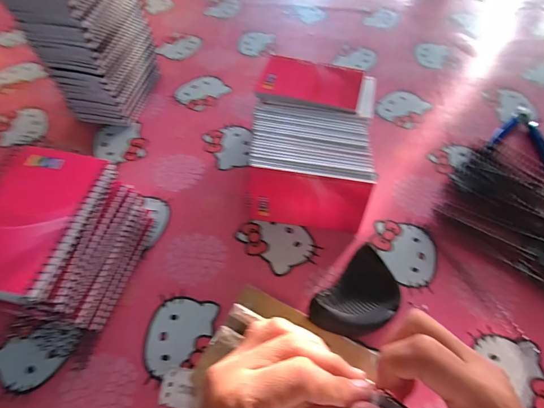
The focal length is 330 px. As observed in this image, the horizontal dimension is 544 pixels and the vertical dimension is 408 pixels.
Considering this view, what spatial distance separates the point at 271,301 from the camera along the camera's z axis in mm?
339

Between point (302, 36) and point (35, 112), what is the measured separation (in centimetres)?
47.4

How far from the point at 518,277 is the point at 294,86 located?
1.103 ft

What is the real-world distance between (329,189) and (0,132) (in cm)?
48.1

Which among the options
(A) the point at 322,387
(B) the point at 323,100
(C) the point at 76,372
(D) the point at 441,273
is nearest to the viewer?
(A) the point at 322,387

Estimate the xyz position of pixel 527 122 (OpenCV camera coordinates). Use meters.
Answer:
(0.374, -0.119, 0.481)

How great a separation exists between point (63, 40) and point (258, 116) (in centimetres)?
24.3

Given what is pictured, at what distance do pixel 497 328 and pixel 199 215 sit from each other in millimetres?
347

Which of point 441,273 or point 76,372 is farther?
point 441,273

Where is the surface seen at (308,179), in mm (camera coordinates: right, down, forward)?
(39, -27, 354)

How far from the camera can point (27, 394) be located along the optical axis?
0.30 m

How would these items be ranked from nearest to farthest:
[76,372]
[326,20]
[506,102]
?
1. [76,372]
2. [506,102]
3. [326,20]

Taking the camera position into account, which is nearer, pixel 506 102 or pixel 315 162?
pixel 315 162

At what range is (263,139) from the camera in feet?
1.23

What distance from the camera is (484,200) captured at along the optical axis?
402mm

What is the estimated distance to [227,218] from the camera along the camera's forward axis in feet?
1.33

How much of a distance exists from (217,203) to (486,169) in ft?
1.15

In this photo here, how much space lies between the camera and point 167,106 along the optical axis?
1.681 ft

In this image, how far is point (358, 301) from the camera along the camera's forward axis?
33.4 cm

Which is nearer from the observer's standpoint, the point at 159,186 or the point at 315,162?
the point at 315,162

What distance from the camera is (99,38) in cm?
39.3

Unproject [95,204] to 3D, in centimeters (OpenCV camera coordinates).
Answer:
(-15.7, 0.0, 29.3)

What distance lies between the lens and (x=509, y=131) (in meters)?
0.47
